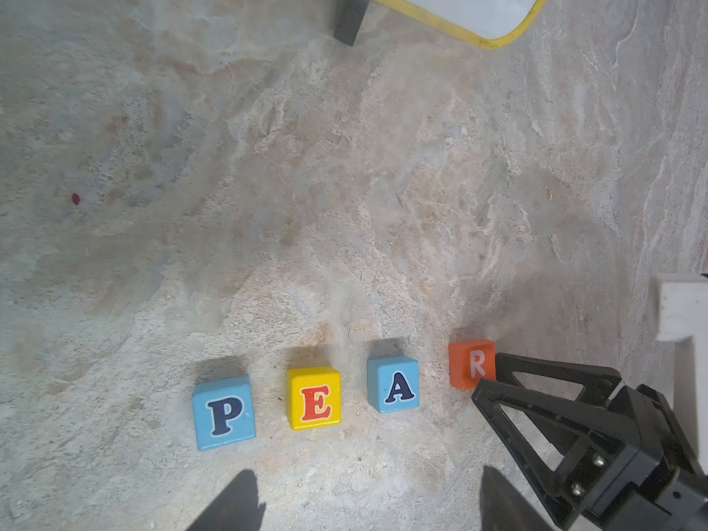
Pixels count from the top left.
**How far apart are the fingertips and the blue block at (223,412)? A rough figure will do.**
4 inches

